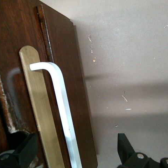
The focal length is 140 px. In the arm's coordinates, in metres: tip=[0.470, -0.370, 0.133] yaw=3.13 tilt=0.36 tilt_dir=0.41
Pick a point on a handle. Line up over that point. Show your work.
Handle: at (76, 149)
Spot straight below the gripper: (77, 136)
Error right in the picture ≈ 0.000 m
Error up in the picture ≈ -0.012 m
Picture right, in the arm's axes = (cos(yaw), sin(yaw)) = (cos(3.13), sin(3.13)) = (-1.000, 0.012)
Picture up, in the arm's axes = (-sin(yaw), cos(yaw)) = (-0.012, -1.000)
Move = error right × picture right + error up × picture up = 0.000 × (-1.000, 0.012) + (-0.012) × (-0.012, -1.000) = (0.000, 0.012) m
Target = tip + move = (0.470, -0.370) + (0.000, 0.012) = (0.470, -0.358) m
Distance to move = √(0.000² + 0.012²) = 0.012 m
Lined up before the move (within 0.02 m)? 0.012 < 0.02, so yes
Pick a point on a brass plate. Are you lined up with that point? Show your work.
Brass plate: at (39, 105)
Spot straight below the gripper: (77, 136)
Error right in the picture ≈ -0.041 m
Error up in the picture ≈ 0.042 m
Picture right, in the arm's axes = (cos(yaw), sin(yaw)) = (cos(3.13), sin(3.13)) = (-1.000, 0.012)
Picture up, in the arm's axes = (-sin(yaw), cos(yaw)) = (-0.012, -1.000)
Move = error right × picture right + error up × picture up = -0.041 × (-1.000, 0.012) + 0.042 × (-0.012, -1.000) = (0.040, -0.042) m
Target = tip + move = (0.470, -0.370) + (0.040, -0.042) = (0.510, -0.412) m
Distance to move = √(0.040² + (-0.042)²) = 0.058 m
Lined up (within 0.02 m)? 0.058 ≥ 0.02, so no
